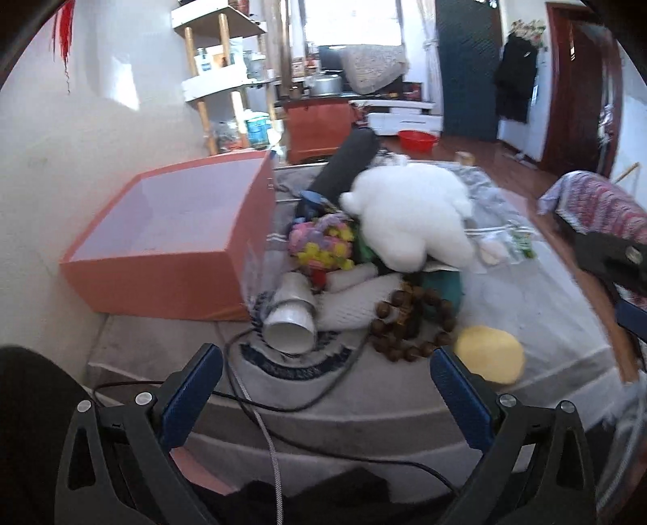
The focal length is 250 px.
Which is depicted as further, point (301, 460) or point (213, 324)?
point (213, 324)

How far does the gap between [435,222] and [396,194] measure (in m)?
0.055

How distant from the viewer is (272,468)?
17.3 centimetres

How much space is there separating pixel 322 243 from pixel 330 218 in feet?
0.096

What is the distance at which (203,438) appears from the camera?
0.189m

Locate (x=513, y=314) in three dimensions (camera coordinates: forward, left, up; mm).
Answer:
(264, -260, -56)

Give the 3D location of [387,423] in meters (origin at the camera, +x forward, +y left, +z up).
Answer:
(0.202, -0.061, -0.143)

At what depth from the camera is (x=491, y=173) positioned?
1517 mm

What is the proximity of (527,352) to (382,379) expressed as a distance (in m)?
0.196

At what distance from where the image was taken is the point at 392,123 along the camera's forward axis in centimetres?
193.9

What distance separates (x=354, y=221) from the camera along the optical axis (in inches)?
11.99

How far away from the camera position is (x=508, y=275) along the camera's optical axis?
31.1 centimetres

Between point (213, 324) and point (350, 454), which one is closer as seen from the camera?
point (350, 454)

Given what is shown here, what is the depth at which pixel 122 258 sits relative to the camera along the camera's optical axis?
7.73 inches

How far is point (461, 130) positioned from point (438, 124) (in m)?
0.483

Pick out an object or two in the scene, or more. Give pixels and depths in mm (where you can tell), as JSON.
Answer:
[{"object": "empty box", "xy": [169, 266], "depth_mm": 207}, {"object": "bed", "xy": [538, 307]}, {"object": "cup", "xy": [291, 322], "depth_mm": 243}]

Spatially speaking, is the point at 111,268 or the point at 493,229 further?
the point at 493,229

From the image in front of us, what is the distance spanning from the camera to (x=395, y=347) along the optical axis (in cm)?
24.1
